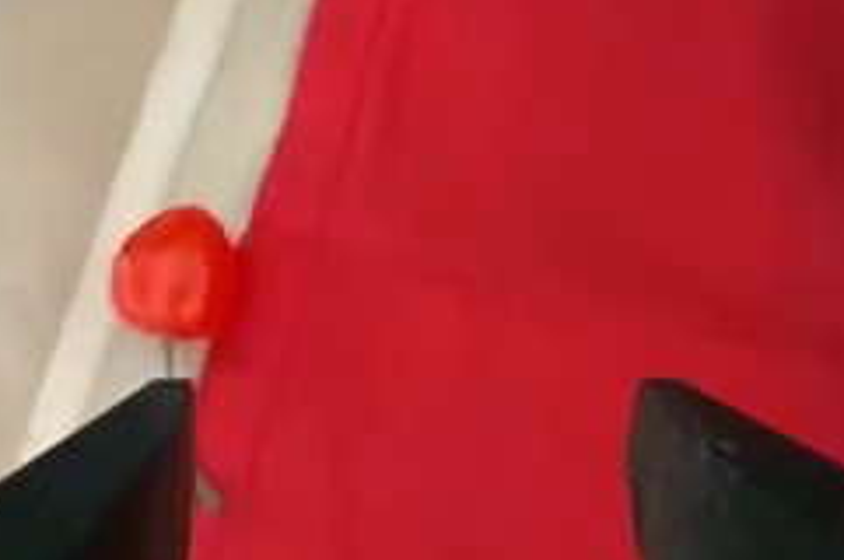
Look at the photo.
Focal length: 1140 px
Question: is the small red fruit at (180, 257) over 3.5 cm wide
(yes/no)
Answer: No.

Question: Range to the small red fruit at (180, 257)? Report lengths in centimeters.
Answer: 20.3

